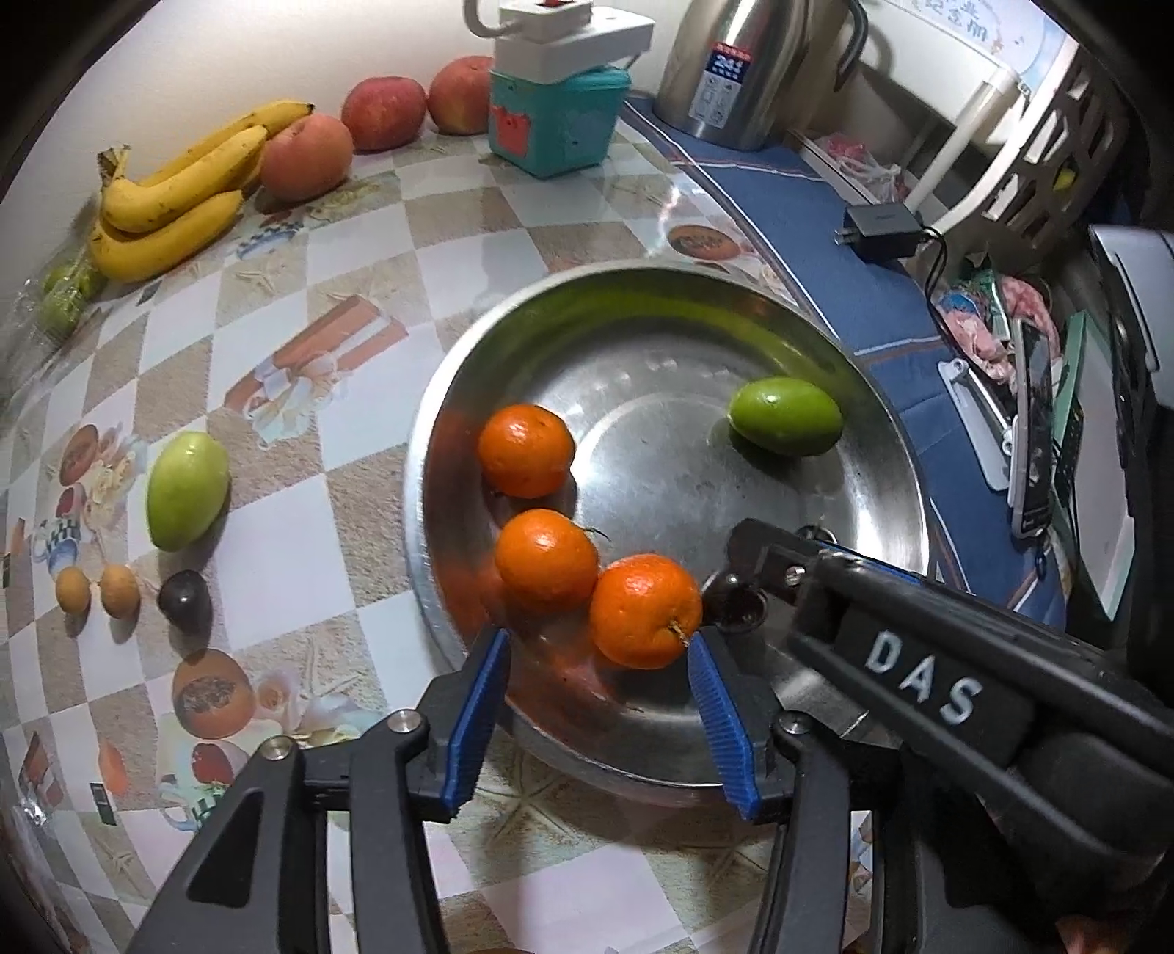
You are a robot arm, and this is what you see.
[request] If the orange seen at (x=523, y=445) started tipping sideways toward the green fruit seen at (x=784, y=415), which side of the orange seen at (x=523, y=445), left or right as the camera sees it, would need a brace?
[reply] right
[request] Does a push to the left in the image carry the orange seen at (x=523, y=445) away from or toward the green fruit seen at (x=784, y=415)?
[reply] away from
